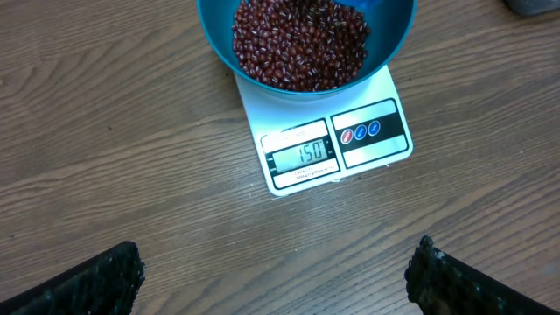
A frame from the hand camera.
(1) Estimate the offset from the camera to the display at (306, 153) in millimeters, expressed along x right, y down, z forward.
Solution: (26, -5, 283)
